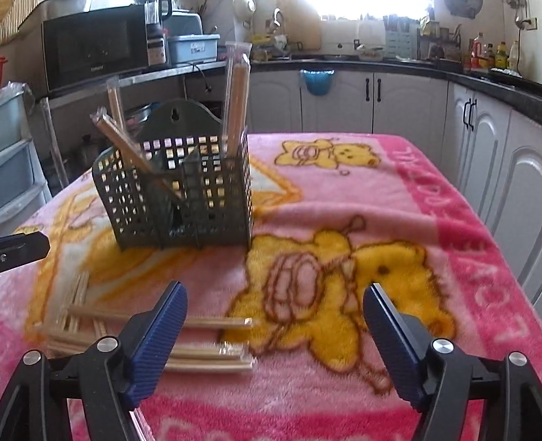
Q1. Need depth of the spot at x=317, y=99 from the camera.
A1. 147.1 cm

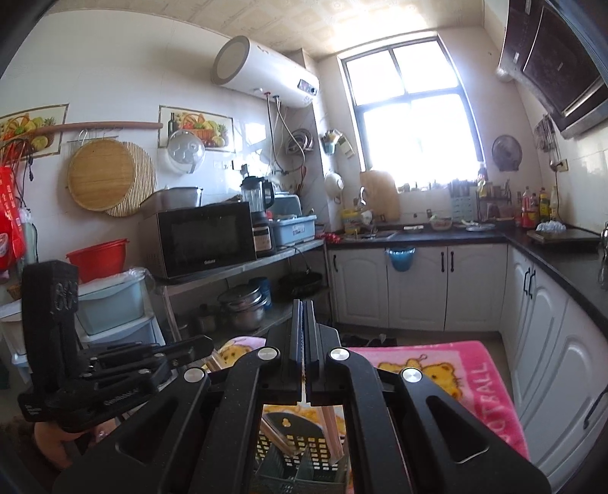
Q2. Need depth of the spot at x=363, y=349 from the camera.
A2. 61.2 cm

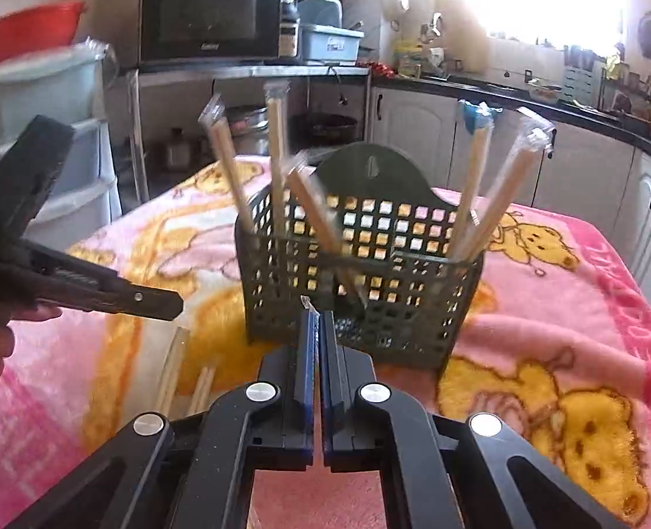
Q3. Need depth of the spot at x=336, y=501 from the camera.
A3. 18.5 cm

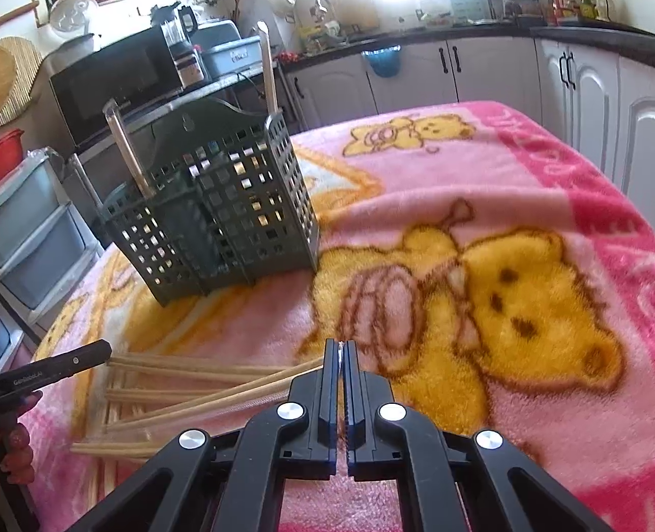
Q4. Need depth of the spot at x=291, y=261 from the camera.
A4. 25.2 cm

